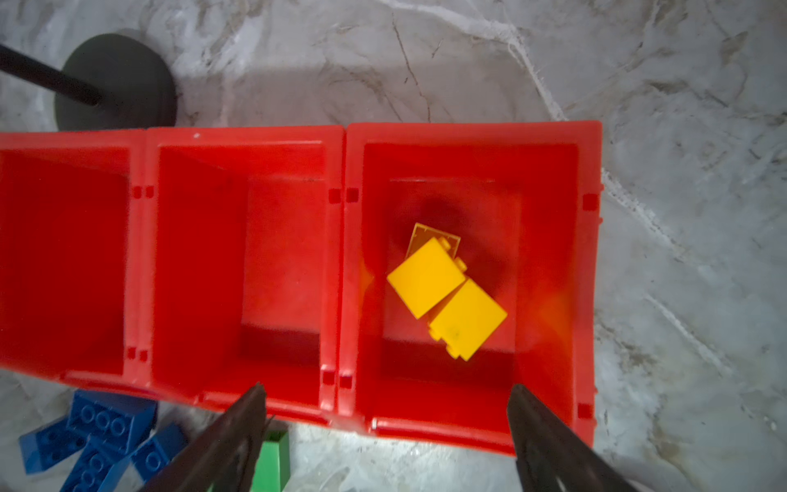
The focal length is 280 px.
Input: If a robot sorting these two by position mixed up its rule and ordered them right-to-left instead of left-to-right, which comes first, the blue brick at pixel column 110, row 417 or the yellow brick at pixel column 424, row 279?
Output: the yellow brick
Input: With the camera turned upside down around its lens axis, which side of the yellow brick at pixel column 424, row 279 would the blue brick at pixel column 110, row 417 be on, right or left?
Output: right
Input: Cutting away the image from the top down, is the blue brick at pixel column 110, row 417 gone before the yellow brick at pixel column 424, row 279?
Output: no
